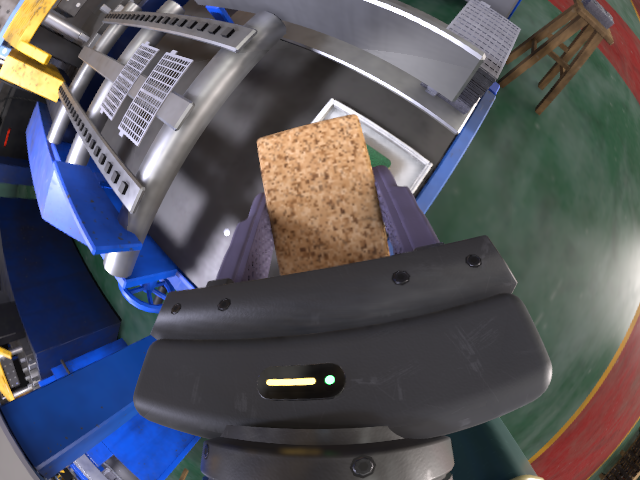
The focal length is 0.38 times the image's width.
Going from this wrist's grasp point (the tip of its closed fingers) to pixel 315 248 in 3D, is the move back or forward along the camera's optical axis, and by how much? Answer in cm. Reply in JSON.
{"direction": "back", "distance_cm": 1.9}

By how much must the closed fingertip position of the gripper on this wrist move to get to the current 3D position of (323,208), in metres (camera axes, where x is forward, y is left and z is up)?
(-0.020, 0.000, -0.013)

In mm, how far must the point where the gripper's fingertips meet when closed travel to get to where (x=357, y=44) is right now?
209

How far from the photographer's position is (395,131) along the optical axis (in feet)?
1.204

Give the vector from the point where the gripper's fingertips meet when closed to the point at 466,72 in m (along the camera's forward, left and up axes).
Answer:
(0.005, -0.129, 0.120)

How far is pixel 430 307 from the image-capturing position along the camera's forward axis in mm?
50

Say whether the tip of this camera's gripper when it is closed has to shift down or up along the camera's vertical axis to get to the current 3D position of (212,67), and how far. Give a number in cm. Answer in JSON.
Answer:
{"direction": "up", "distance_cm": 18.8}

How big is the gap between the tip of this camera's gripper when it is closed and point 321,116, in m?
0.280

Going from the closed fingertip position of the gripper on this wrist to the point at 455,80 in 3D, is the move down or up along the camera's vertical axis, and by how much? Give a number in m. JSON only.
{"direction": "up", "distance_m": 0.123}

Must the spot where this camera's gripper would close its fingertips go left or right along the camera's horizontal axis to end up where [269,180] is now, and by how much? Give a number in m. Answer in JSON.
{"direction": "left", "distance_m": 0.030}

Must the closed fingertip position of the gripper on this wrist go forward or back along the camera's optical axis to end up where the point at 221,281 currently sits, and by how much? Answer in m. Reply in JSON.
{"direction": "back", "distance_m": 0.060}

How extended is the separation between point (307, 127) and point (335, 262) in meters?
0.077

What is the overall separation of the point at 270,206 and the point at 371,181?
0.057m

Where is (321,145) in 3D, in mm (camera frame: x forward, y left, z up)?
(129, -1, 52)

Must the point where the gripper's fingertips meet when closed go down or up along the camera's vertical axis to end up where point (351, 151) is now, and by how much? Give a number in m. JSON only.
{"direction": "up", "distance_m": 0.018}

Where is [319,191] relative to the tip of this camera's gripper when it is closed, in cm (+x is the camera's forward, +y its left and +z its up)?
(-2.0, 0.2, -0.4)

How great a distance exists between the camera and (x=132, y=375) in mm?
236

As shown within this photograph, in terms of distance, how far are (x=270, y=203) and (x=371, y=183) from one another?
5.6cm

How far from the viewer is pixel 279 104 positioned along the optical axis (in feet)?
1.297

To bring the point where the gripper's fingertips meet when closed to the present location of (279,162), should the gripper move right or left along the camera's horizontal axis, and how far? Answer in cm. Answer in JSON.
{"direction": "left", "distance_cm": 2.5}
